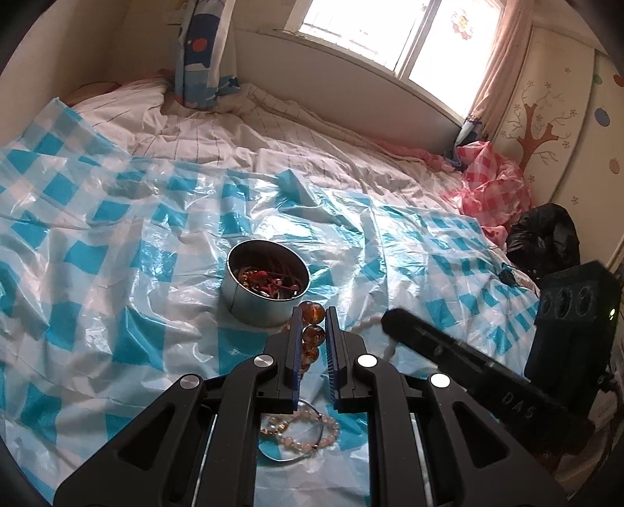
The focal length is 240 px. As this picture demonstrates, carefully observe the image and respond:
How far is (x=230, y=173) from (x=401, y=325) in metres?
0.480

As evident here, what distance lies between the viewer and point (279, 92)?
0.864m

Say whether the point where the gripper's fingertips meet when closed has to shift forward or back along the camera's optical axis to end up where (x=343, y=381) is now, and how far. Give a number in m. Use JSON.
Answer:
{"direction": "back", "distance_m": 0.059}

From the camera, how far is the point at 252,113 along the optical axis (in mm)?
827

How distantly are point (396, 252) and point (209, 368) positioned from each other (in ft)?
1.303

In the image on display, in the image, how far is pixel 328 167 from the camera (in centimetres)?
66.6

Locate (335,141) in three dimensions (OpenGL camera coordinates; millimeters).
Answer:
(105, 461, -908)

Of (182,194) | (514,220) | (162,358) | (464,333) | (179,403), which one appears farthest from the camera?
(514,220)

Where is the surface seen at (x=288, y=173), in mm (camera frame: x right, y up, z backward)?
(-48, 179, -514)

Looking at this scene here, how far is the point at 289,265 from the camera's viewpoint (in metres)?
0.311

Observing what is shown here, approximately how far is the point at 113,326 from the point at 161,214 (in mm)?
209

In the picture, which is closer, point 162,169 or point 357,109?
point 162,169

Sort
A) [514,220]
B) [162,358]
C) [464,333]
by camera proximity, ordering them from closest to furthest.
[162,358] < [464,333] < [514,220]

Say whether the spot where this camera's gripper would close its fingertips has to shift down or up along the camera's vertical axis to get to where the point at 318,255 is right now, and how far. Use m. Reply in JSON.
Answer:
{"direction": "up", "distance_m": 0.032}

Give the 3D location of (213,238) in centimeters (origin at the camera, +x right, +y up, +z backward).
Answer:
(-14.0, 2.2, -33.0)

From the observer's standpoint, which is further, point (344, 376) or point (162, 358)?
point (162, 358)

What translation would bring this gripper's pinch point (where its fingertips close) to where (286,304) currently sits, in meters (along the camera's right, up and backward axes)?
(-0.024, -0.017, -0.113)

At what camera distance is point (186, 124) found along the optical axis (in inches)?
22.92

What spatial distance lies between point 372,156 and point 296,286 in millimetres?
840

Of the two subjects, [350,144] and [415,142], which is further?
[415,142]

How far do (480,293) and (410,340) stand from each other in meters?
0.459

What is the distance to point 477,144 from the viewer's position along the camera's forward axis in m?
1.006

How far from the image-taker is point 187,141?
20.47 inches

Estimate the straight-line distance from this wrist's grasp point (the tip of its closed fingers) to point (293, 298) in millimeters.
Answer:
119

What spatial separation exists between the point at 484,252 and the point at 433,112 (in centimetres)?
94.0

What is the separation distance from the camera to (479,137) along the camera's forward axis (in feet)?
3.474

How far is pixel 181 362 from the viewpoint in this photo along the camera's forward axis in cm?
18.7
